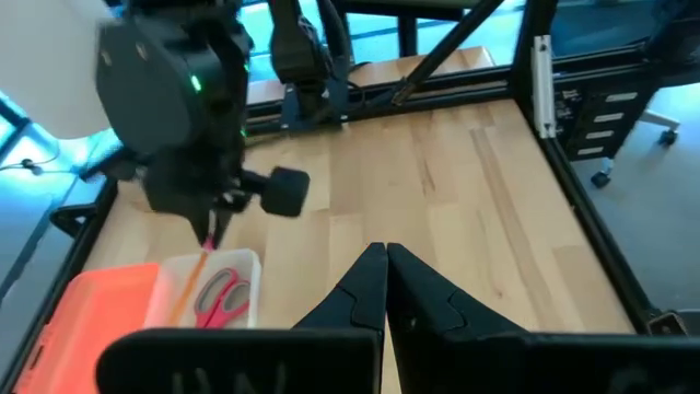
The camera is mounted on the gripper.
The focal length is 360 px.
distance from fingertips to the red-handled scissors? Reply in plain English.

Approximately 404 mm.

